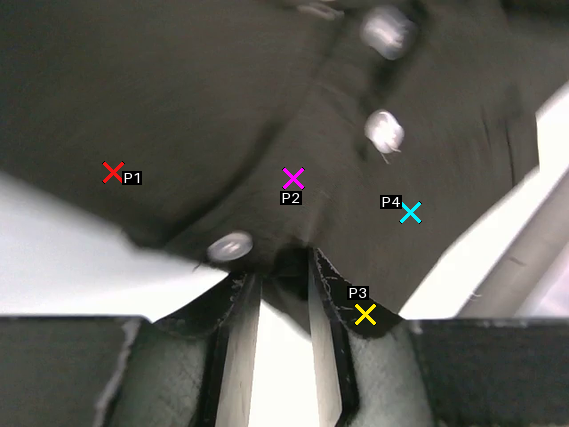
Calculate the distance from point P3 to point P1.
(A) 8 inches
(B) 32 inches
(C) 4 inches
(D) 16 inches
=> C
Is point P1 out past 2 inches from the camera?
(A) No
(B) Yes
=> B
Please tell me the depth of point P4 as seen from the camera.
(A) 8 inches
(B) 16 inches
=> A
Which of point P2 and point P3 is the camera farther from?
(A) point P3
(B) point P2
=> B
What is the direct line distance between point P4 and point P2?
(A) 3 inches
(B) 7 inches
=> A
